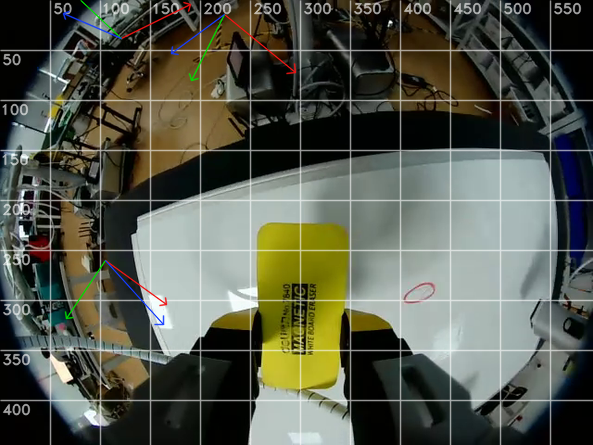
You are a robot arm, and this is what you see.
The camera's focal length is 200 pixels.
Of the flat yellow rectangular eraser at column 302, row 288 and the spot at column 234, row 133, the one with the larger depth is the spot at column 234, row 133.
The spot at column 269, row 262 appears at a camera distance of 9 centimeters.
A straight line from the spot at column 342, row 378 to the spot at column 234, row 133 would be 120 centimeters long.
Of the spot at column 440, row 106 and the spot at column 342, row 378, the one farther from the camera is the spot at column 440, row 106.
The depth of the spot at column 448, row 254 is 18 centimeters.
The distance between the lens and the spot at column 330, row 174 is 19 centimeters.
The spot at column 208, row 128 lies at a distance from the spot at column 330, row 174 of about 120 centimeters.
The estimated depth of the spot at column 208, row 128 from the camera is 104 centimeters.
